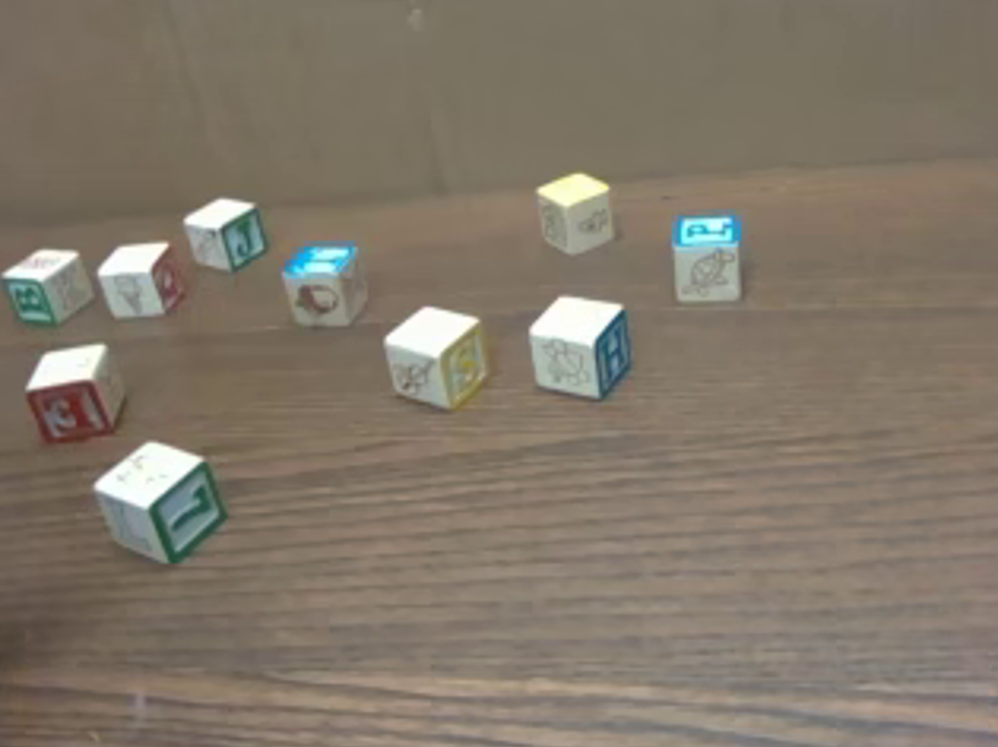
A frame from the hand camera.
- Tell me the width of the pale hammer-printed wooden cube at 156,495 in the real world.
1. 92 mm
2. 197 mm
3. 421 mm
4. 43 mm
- 4.
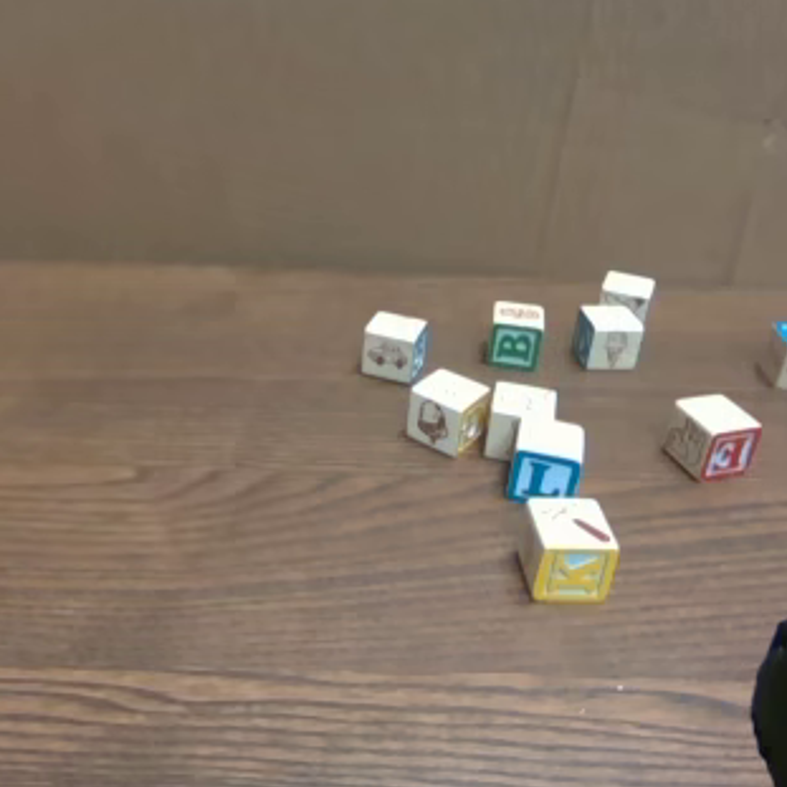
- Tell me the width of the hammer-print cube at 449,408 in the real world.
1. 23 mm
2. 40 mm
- 2.
